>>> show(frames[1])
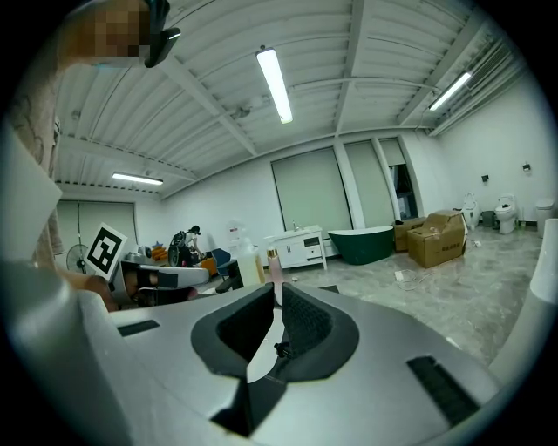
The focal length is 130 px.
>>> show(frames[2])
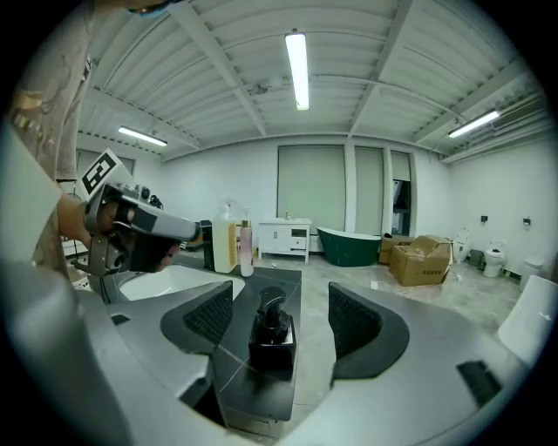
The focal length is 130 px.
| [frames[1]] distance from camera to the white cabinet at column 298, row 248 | 240cm |
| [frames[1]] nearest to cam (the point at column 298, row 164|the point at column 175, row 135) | the point at column 175, row 135 |
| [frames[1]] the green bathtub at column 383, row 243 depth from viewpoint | 191cm |
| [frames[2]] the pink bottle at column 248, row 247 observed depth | 47cm |
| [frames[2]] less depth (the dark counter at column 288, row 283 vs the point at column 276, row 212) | the dark counter at column 288, row 283 |
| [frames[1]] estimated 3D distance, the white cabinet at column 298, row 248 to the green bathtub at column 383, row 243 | 152cm |
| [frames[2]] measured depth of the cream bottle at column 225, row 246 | 47cm |
